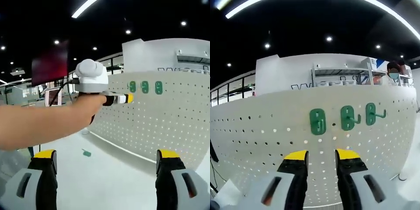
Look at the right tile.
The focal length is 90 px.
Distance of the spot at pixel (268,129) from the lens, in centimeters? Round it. 14 cm
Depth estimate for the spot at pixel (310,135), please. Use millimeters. 150 mm
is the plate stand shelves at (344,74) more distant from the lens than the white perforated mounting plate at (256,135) yes
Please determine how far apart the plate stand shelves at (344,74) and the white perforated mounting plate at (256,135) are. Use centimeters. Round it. 281 cm
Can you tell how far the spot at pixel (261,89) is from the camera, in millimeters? 2273 mm
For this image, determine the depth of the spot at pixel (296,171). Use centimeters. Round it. 7 cm
